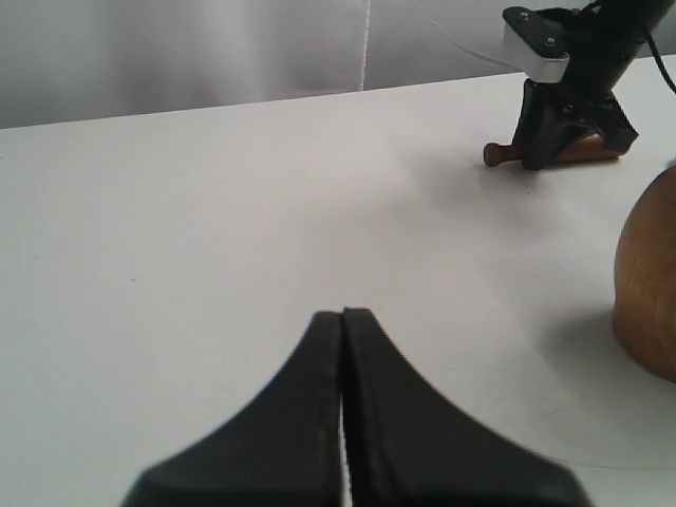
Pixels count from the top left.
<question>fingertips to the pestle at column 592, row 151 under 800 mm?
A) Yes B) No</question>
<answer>A</answer>
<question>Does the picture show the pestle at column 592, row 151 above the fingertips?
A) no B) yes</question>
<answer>B</answer>
